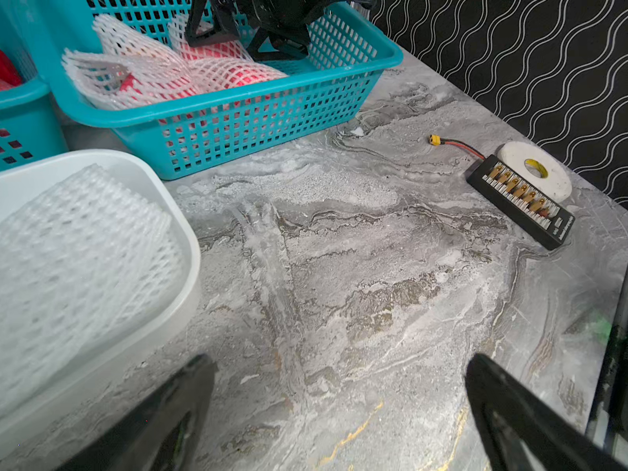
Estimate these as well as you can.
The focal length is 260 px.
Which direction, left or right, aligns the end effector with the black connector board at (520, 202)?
right

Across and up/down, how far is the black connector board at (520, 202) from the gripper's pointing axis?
250 millimetres to the right / 57 millimetres down

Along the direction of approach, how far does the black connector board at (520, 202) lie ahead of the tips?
approximately 281 millimetres

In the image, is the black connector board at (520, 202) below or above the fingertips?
above

